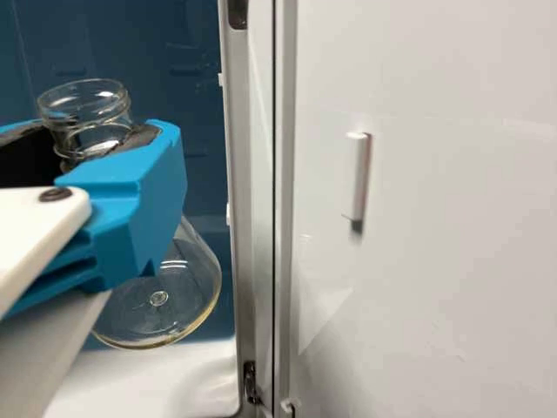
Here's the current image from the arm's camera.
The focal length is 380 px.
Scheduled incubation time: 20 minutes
> Which of the point at [313, 233] or the white floor at [166, 387] is the shorter distance from the camera? Reply in plain English.
Looks like the point at [313, 233].
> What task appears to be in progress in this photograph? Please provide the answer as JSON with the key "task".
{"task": "handling a flask with a gripper, either placing it into or removing it from a chamber"}
> How far away does the point at [444, 213] sit from the point where this was shot? Roughly is fine. Reply in plain English.
About 12 cm.
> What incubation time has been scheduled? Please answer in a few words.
20 minutes
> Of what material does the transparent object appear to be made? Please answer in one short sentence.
The transparent object appears to be made of clear glass.
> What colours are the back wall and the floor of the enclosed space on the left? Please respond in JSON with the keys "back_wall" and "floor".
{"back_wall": "blue", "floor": "white"}
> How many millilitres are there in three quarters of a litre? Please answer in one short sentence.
Three quarters of a litre is equal to 750 millilitres.
> What depth does the camera see the point at [451, 174] at? Roughly is fine. Reply in plain English.
Maybe 11 cm.
> For this image, determine the depth of the point at [265, 259]. Roughly is fine. Reply in plain English.
Roughly 23 cm from the viewpoint.
